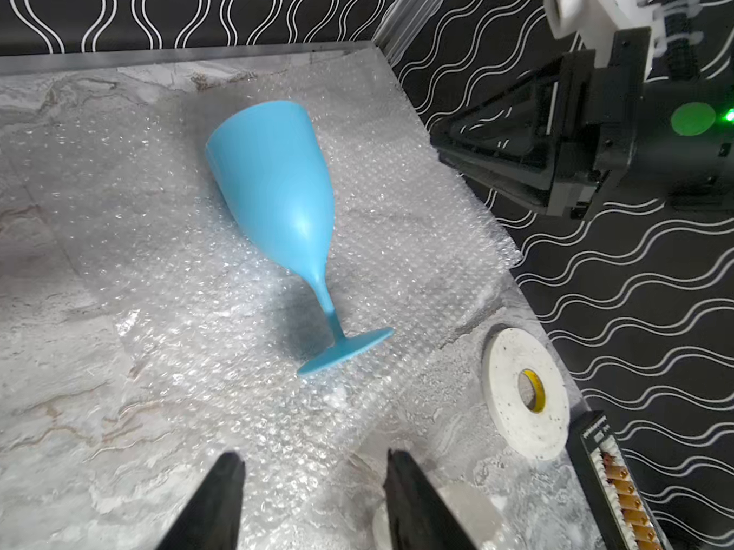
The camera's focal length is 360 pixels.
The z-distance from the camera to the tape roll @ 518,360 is 38.8 centimetres.
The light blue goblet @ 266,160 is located 19.0 centimetres from the end effector's fingertips.
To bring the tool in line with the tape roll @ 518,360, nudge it right.
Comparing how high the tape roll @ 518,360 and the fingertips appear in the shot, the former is higher.
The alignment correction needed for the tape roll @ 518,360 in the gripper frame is 21.4 centimetres right and 16.6 centimetres down.
